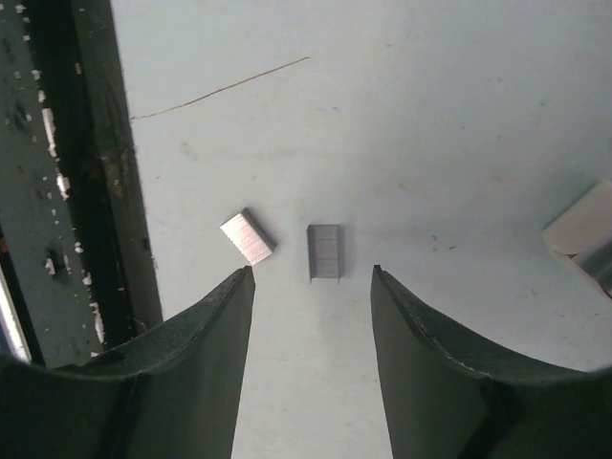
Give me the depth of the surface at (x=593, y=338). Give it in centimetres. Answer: 17.7 centimetres
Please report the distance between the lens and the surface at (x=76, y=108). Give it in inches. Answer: 7.2 inches
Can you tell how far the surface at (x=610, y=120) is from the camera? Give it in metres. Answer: 0.142 metres
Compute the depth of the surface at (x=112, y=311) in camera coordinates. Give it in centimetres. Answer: 21.9 centimetres
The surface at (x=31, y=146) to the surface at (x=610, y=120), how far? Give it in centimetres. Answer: 22.9 centimetres
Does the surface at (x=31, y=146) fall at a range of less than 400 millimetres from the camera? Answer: Yes
